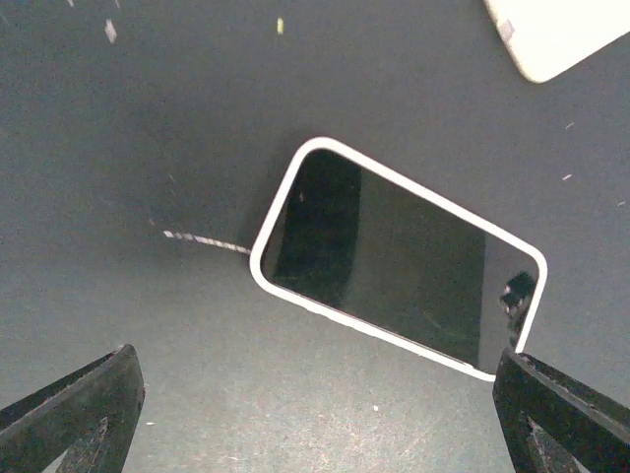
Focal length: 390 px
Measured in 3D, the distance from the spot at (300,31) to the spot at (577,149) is 7.2 inches.
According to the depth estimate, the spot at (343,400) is 7.5 inches from the camera.
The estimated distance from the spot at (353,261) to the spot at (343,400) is 2.7 inches.
